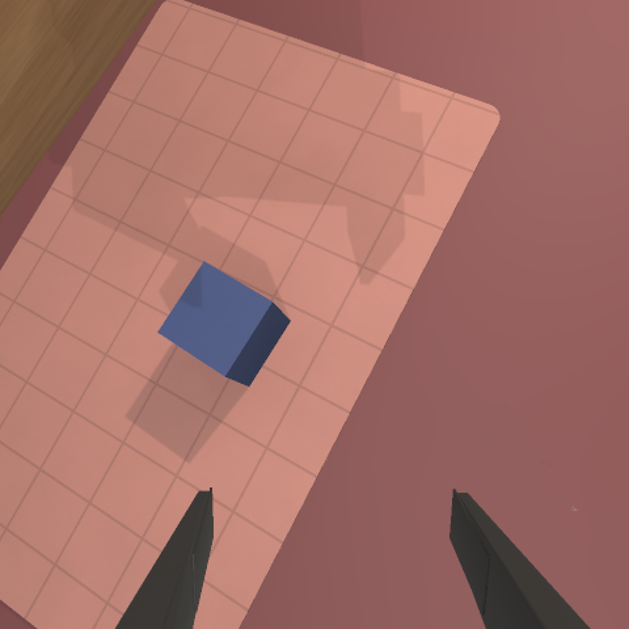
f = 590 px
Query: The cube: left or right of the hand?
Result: left
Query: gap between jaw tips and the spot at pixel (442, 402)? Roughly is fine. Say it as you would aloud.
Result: sixteen centimetres
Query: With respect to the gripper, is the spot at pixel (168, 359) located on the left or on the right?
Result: left
